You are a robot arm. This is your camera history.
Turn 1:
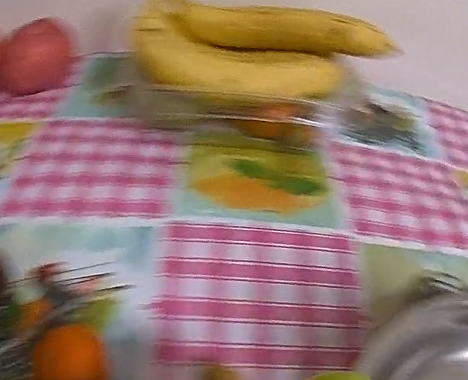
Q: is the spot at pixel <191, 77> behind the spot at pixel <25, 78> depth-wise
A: no
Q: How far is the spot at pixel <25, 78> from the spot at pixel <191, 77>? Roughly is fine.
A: ~7 inches
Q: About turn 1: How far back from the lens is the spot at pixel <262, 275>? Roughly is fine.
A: 10 inches or so.
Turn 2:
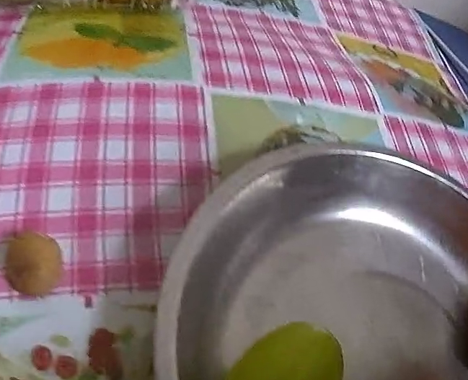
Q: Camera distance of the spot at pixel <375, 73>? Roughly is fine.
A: Roughly 13 inches.
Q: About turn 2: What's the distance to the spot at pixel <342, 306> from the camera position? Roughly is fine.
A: The spot at pixel <342, 306> sits about 8 inches away.
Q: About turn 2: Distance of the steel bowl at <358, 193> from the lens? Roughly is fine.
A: Close to 9 inches.
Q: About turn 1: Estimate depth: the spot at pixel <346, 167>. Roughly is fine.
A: It's roughly 14 inches from the lens.
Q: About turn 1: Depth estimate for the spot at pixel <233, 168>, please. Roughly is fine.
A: Maybe 13 inches.
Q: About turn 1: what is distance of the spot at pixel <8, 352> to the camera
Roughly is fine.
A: 8 inches.
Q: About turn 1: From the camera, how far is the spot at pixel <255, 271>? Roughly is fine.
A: 10 inches from the camera.
